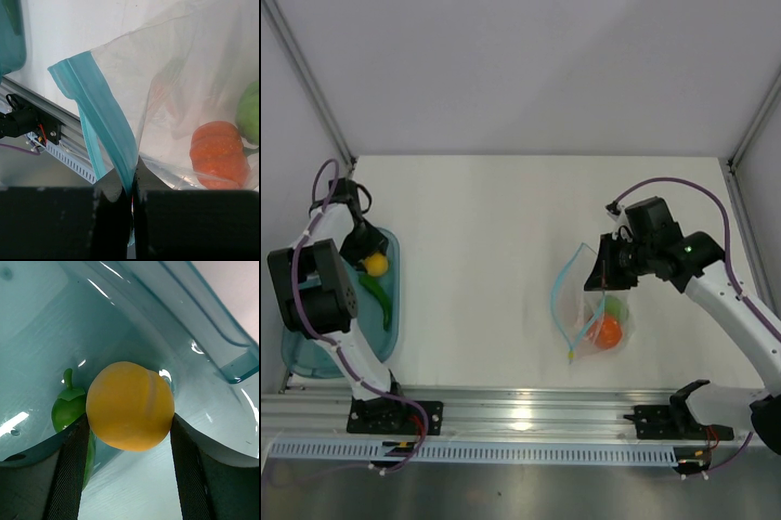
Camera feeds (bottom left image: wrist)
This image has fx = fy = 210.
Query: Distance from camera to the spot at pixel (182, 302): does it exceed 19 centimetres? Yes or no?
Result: No.
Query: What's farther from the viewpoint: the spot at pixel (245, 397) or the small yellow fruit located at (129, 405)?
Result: The spot at pixel (245, 397).
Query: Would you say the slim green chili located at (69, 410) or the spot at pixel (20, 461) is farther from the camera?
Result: The slim green chili located at (69, 410).
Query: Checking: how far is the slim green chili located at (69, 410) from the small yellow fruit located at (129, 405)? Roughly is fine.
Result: 5 centimetres.
